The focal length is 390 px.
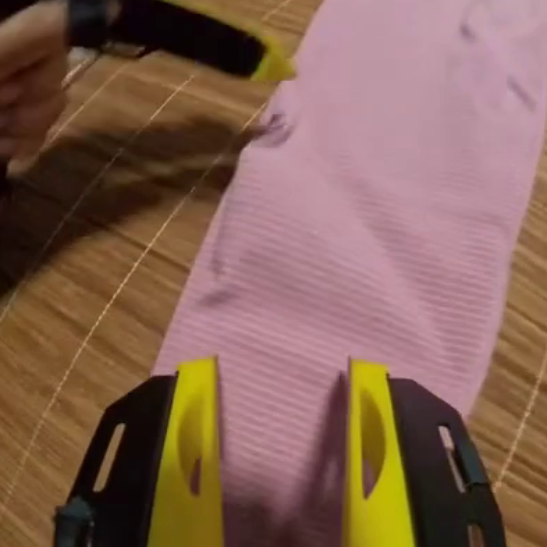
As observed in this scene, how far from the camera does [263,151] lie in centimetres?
26.7

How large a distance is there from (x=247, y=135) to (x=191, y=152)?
0.139ft

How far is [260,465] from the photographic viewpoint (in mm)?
190

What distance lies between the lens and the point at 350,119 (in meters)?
0.280

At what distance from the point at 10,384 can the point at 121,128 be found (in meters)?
0.209

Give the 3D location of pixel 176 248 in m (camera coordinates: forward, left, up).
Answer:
(0.254, 0.063, 0.018)

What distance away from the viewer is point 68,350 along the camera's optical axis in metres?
0.230

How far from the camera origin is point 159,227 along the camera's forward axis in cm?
26.1

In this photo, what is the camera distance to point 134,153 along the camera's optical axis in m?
0.289

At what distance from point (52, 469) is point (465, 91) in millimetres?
421

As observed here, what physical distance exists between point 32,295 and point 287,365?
184 mm

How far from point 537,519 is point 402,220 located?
21.2cm

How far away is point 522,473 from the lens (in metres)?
0.189

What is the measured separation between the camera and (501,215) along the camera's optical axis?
24.8 cm

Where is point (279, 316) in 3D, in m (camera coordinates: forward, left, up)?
(0.224, -0.003, -0.024)

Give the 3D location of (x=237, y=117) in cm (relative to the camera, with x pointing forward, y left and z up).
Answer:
(30.1, 2.8, 12.2)

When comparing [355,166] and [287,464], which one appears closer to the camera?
[287,464]

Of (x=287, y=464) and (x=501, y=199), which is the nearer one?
(x=287, y=464)

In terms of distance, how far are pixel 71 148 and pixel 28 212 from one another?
6.2 cm

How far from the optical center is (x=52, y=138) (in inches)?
11.80
